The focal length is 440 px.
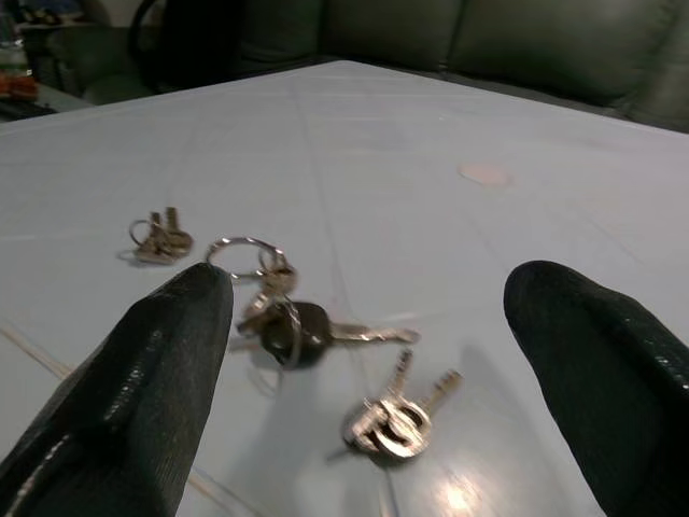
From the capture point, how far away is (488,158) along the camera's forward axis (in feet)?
1.46

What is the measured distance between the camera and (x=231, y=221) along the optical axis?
28.6cm

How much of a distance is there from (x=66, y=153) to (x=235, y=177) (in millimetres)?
138

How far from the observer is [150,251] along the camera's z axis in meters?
0.24

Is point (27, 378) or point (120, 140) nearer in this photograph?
point (27, 378)

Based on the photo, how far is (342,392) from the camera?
18.3cm

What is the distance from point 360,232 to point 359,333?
99 millimetres

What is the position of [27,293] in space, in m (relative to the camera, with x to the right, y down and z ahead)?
(-0.154, 0.019, 0.212)

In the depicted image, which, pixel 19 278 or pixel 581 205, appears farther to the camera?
pixel 581 205

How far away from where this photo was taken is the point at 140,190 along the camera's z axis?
12.15 inches

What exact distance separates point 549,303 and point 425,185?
0.970 feet

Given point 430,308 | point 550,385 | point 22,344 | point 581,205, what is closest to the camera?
point 550,385

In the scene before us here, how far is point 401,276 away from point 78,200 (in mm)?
218

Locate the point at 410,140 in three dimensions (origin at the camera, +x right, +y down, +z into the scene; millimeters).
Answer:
(73, -122, 464)

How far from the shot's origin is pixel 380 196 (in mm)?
345

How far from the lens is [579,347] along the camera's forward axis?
0.08 m

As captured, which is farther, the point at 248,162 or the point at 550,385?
the point at 248,162

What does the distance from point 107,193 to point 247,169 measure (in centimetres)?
10.7

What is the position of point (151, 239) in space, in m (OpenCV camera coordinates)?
(-0.111, -0.009, 0.251)

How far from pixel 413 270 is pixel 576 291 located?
0.18 meters

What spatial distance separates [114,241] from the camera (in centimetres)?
25.3

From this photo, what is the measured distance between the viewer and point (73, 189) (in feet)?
0.98

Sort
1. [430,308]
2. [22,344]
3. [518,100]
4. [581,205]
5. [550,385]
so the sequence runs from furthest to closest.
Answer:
1. [518,100]
2. [581,205]
3. [430,308]
4. [22,344]
5. [550,385]
